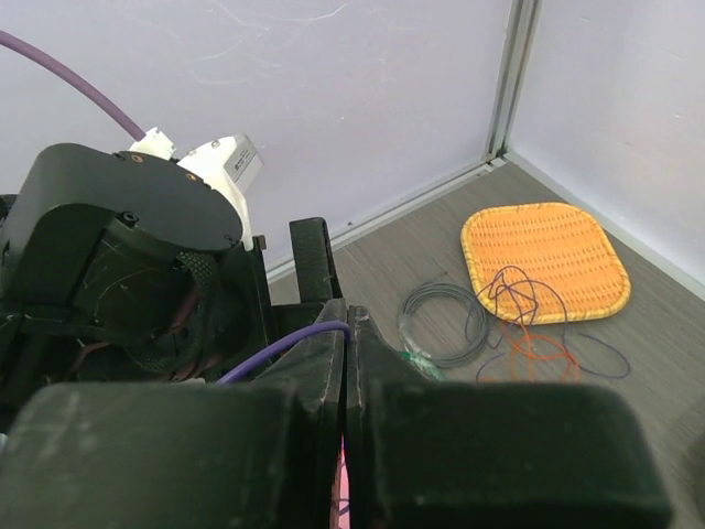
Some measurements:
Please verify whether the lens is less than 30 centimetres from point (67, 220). yes
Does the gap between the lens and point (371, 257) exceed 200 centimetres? no
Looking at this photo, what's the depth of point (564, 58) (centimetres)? ~60 centimetres
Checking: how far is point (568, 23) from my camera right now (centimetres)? ~57 centimetres
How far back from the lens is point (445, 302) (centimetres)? ~58 centimetres
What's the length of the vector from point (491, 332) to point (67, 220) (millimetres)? ~502 millimetres
